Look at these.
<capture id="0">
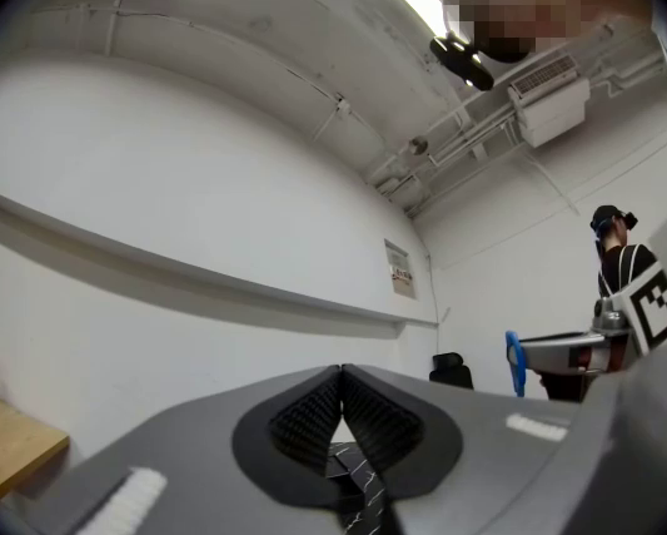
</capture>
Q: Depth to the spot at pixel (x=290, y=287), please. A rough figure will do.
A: About 0.9 metres from the camera.
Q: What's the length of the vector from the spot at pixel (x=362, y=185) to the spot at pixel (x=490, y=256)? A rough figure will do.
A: That's roughly 1.6 metres.
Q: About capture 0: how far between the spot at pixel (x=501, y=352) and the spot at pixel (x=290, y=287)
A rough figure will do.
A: Roughly 2.0 metres.
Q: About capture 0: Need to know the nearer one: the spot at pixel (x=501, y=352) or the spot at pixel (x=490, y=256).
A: The spot at pixel (x=501, y=352) is nearer.
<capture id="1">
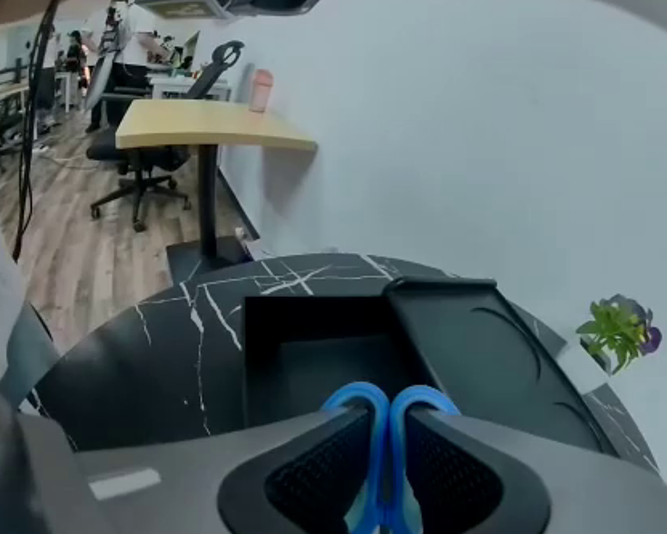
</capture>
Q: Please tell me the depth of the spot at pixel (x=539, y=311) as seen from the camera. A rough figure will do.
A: I'd estimate 0.4 metres.
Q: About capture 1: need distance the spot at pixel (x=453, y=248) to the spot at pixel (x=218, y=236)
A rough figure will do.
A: Somewhere around 1.4 metres.
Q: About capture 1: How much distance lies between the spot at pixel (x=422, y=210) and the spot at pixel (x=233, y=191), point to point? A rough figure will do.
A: About 1.7 metres, straight-line.
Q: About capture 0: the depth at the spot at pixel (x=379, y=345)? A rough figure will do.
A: Maybe 1.4 metres.
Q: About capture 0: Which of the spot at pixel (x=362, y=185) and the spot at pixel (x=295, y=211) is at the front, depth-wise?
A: Looks like the spot at pixel (x=295, y=211).
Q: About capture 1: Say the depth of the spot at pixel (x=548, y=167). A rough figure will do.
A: It's 0.3 metres away.
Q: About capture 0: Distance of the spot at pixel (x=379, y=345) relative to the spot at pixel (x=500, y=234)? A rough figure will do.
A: Around 1.8 metres.
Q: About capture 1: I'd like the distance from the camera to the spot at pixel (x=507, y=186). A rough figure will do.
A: Around 0.4 metres.
